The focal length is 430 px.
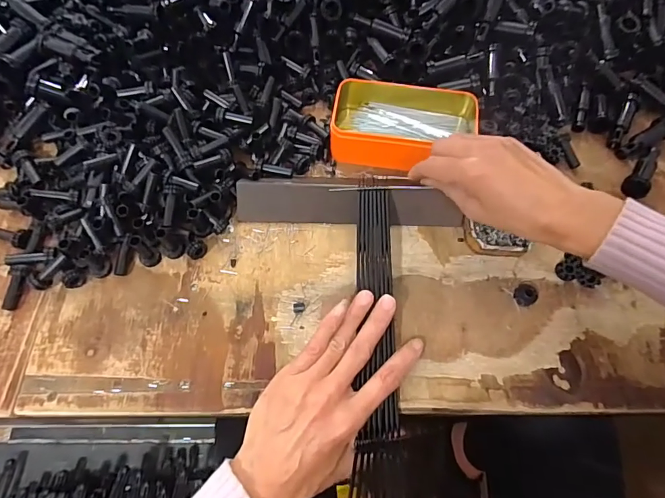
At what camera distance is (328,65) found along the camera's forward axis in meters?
0.473

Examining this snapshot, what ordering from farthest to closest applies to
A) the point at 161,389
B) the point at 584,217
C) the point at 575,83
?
the point at 575,83 > the point at 161,389 > the point at 584,217

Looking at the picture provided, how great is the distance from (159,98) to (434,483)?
94.6cm

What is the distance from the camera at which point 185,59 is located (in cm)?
46.8

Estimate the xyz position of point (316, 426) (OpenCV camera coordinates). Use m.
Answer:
(-0.011, 0.129, 0.319)

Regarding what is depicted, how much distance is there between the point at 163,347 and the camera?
37.0 cm

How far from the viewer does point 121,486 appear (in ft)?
2.933

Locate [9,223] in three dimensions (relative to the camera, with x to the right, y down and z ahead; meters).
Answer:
(-0.309, -0.025, 0.411)

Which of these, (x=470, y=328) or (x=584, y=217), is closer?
(x=584, y=217)

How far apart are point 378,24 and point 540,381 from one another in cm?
39.6

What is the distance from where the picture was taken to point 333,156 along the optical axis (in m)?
0.444

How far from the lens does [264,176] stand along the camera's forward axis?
0.426m

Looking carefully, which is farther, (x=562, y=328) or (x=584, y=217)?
(x=562, y=328)

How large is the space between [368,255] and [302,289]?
0.224 feet

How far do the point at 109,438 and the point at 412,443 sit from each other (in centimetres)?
69.5

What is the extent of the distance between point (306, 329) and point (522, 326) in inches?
7.57

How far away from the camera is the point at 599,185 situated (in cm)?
43.3

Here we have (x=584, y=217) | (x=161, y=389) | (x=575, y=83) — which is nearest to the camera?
(x=584, y=217)

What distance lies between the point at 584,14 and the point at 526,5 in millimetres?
62

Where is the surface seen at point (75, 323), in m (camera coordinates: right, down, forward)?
(-0.222, 0.064, 0.377)

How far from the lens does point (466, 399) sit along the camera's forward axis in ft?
1.164

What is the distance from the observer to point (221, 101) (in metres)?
0.447
